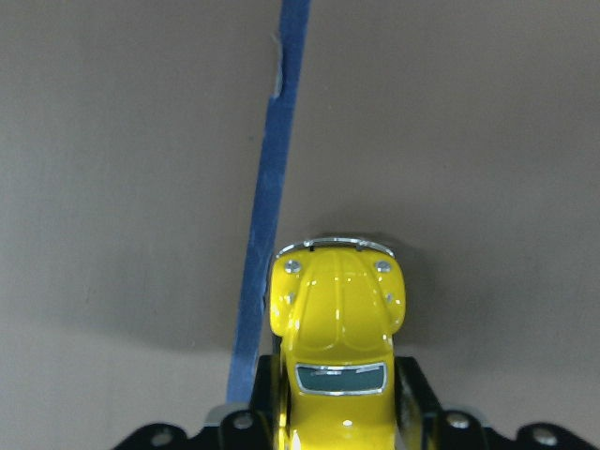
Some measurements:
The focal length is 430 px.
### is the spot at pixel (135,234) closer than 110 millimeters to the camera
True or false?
false

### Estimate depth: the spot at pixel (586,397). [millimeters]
approx. 181 millimeters

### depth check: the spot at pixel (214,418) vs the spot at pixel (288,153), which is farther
the spot at pixel (288,153)

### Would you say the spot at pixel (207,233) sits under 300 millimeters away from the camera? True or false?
true

